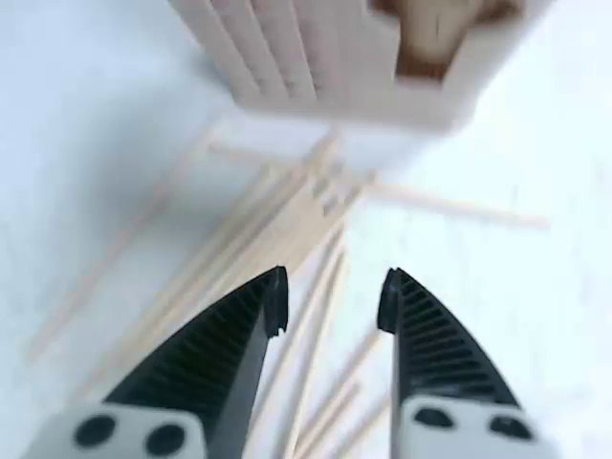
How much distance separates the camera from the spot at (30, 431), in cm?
25.9 cm, roughly.
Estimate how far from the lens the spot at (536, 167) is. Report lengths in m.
Approximately 0.237 m.
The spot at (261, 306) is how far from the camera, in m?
0.117 m from the camera.
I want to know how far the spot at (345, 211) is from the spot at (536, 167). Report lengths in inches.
Somewhere around 4.2 in.
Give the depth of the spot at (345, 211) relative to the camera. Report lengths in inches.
About 9.7 in from the camera.
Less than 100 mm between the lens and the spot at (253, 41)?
no
